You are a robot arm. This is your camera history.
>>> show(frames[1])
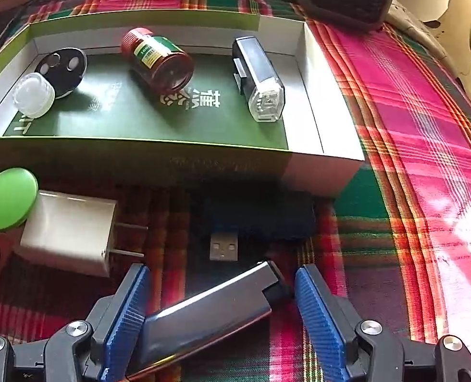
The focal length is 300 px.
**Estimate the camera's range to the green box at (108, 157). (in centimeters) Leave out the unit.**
12.4

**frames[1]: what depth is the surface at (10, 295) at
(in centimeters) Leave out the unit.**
10.4

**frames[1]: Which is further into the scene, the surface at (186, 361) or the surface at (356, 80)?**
surface at (356, 80)

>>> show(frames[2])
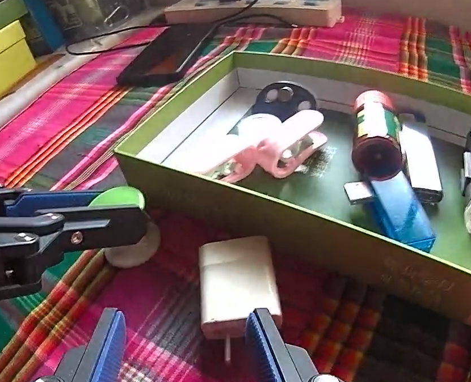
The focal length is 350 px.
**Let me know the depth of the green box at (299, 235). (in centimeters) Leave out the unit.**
15.5

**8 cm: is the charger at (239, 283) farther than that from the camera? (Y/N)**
Y.

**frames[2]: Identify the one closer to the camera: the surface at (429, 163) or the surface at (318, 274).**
surface at (318, 274)

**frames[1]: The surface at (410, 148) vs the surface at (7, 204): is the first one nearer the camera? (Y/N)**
N.

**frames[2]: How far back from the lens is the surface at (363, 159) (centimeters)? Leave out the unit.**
18.8

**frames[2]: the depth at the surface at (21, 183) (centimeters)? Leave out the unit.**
25.4

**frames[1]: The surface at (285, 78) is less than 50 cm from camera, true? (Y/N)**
Y.

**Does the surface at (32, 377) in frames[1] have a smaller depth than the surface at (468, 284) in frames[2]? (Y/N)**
Y.

